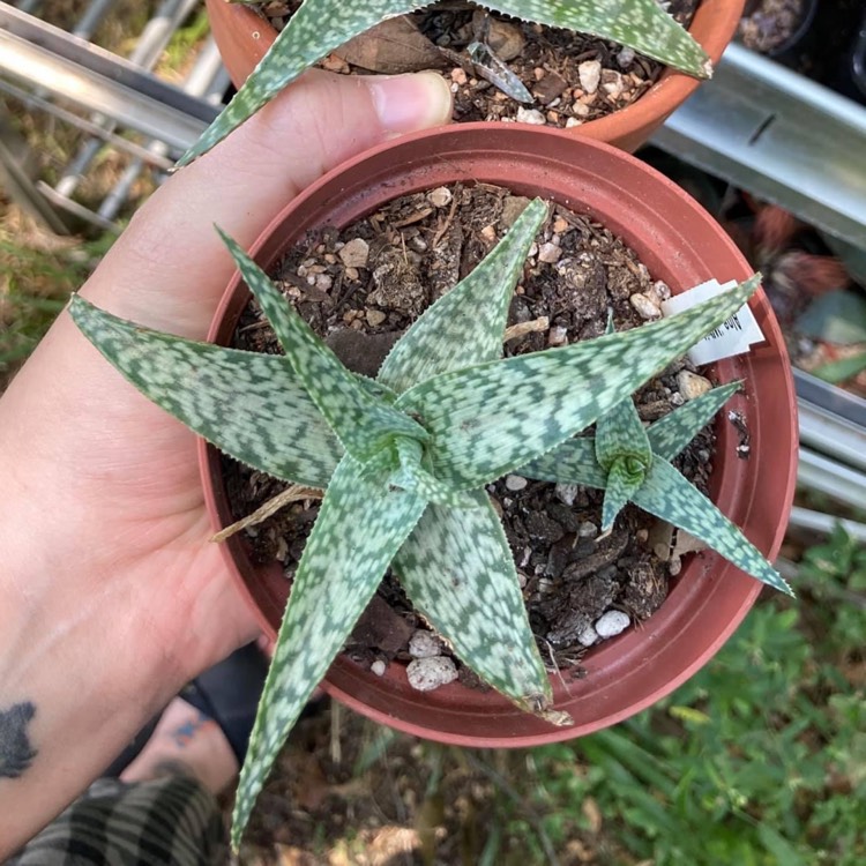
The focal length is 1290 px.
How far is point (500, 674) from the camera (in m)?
0.271
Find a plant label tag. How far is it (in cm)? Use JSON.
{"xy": [725, 331], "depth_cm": 31.3}
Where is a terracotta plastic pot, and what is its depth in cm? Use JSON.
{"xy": [731, 484], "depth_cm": 32.2}
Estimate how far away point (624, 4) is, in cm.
30.3
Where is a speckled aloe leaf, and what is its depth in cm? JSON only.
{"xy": [322, 609], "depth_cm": 26.2}
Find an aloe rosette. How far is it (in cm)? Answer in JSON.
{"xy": [398, 458], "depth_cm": 26.8}
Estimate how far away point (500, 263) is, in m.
0.271
